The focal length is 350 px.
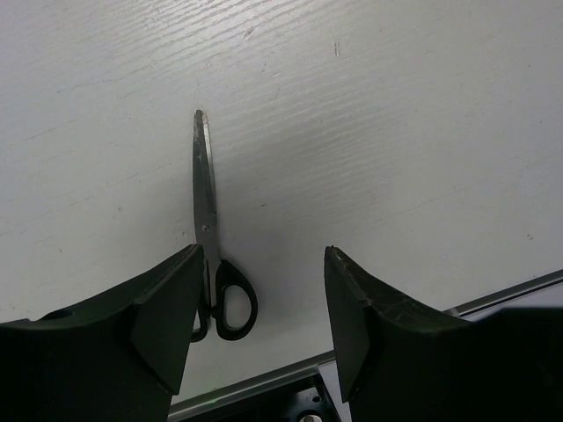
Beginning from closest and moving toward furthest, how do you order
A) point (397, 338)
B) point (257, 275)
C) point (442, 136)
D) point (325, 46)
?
point (397, 338)
point (325, 46)
point (442, 136)
point (257, 275)

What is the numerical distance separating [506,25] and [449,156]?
3.01 inches

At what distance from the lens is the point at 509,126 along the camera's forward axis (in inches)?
8.36

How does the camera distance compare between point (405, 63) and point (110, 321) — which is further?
point (405, 63)

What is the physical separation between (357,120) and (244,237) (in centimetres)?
10.2

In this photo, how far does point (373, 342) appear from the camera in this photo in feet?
0.240

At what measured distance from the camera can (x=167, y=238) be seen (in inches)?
8.80

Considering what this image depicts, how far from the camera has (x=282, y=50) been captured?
0.616 ft

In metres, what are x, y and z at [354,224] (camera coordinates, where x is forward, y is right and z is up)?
(0.229, 0.053, -0.007)

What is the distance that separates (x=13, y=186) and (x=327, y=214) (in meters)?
0.193

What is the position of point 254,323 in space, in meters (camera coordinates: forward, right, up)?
(0.246, -0.014, -0.078)

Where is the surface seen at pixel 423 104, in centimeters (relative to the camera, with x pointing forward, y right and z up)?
(20.4, 8.8, 6.5)

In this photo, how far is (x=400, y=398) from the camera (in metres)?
0.063

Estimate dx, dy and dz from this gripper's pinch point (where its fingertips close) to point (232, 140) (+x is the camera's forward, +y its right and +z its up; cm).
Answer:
(5.4, -1.9, 6.0)

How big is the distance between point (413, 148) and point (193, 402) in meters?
0.255

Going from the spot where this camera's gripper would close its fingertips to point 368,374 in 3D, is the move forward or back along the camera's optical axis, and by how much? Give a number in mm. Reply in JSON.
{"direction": "back", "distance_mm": 72}

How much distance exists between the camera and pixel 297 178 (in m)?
0.215

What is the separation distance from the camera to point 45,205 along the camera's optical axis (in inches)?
8.26

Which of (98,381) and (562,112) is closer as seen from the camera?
(98,381)

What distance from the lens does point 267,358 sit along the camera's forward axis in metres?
0.266

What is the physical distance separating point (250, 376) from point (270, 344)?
3.6 cm

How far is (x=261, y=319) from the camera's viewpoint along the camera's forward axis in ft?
0.828

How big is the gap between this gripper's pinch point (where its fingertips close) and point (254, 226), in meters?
0.076

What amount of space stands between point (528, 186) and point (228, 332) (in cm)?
22.8

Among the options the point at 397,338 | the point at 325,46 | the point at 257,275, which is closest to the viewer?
the point at 397,338

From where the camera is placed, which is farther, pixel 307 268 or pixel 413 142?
pixel 307 268

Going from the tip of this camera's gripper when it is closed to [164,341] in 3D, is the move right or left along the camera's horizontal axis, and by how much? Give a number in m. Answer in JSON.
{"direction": "left", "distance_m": 0.026}
